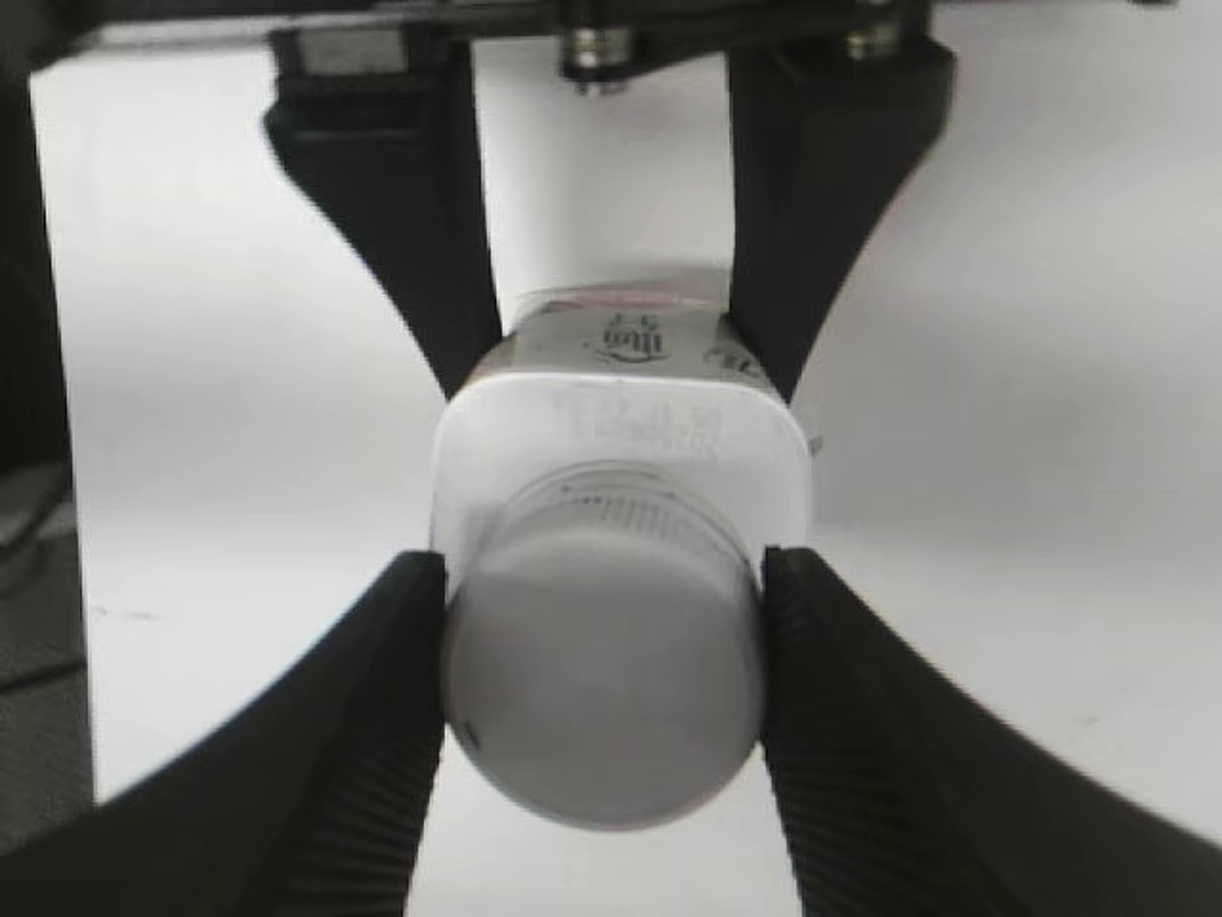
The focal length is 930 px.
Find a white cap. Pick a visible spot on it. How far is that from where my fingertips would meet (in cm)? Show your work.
Where the fingertips would meet: pixel (606, 620), depth ≈ 12.1 cm
White cap: pixel (604, 677), depth ≈ 10.8 cm
Forward = object depth - fingertip depth = 10.8 - 12.1 = -1.3 cm
Right of the fingertips ≈ 0.0 cm
Down from the fingertips ≈ 0.4 cm
Straight-line distance = sqrt(forward^2 + right^2 + down^2) = sqrt((-1.3)^2 + 0.0^2 + 0.4^2) = 1.4 cm
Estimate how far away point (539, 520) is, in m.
0.112
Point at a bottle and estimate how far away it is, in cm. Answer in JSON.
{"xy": [621, 459], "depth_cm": 13.1}
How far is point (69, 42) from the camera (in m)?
0.127
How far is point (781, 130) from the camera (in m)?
0.131
